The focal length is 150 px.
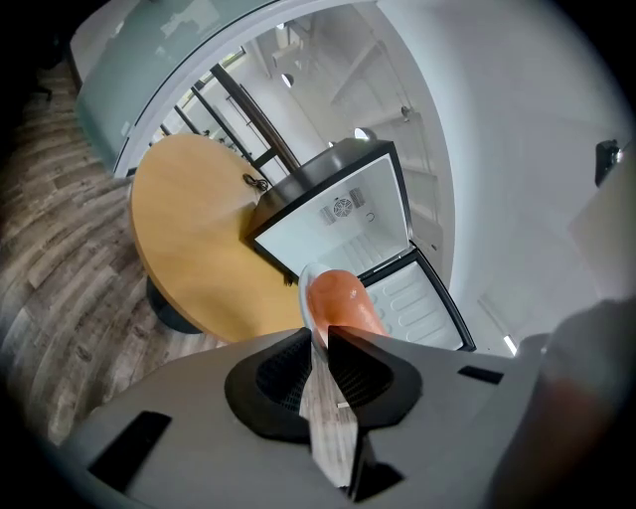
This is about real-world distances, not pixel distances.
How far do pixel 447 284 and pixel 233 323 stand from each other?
3.090 m

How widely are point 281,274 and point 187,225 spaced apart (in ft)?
1.104

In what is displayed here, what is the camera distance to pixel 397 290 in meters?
0.505

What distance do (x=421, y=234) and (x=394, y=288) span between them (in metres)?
3.915

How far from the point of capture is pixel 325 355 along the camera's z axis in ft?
0.320

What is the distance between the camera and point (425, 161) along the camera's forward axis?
242.6cm

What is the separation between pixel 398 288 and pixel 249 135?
17.159ft

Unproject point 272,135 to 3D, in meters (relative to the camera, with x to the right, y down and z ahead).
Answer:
(-0.287, -0.735, 0.773)

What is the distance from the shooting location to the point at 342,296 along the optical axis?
0.109 meters

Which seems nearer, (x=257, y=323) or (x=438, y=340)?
(x=257, y=323)

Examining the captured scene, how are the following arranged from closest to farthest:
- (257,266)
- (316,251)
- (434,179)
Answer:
(257,266) → (316,251) → (434,179)

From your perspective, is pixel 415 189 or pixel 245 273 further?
pixel 415 189

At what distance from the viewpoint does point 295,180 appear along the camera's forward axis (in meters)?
0.461

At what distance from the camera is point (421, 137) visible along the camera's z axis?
2066 mm

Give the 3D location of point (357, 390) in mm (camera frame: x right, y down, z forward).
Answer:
(23, 81, 69)

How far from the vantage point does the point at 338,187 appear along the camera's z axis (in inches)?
21.86

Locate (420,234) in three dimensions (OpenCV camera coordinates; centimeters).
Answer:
(270.8, -51.0, 352.5)

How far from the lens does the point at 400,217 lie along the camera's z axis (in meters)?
0.458

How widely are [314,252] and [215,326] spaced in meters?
0.572

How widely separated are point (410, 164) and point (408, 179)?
0.441 m

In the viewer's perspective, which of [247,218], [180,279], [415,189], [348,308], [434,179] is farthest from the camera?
[415,189]

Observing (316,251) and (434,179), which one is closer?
(316,251)

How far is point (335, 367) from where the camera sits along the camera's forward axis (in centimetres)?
9.1
